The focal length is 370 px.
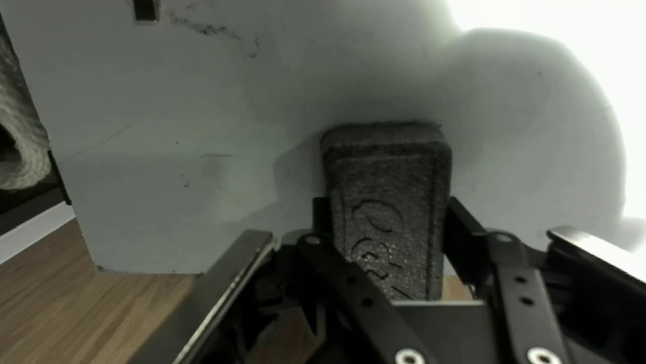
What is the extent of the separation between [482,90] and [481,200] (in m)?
0.055

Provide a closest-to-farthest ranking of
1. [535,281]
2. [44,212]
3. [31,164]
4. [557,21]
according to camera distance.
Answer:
[535,281] < [557,21] < [31,164] < [44,212]

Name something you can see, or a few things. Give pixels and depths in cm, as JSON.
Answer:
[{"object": "dark grey felt block", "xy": [385, 167], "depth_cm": 15.3}, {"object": "white panel", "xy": [152, 201], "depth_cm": 20.0}]

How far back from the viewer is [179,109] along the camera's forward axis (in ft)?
0.587

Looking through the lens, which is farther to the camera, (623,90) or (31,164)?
(31,164)

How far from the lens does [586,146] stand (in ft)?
0.557

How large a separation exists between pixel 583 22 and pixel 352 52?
0.302ft

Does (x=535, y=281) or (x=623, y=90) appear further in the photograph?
(x=623, y=90)

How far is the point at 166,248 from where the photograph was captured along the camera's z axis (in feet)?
0.689

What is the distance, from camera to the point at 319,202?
153mm

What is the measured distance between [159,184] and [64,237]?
863 mm

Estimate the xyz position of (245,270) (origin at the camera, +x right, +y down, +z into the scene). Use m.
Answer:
(-0.022, 0.025, 0.105)

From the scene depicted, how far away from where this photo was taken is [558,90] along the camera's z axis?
6.22 inches

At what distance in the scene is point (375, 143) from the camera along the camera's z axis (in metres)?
0.153

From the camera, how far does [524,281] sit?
0.313 feet

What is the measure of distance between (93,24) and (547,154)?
0.710 ft

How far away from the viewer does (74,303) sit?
637 millimetres

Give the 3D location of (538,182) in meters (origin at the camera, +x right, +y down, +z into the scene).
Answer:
(0.105, 0.000, 0.180)
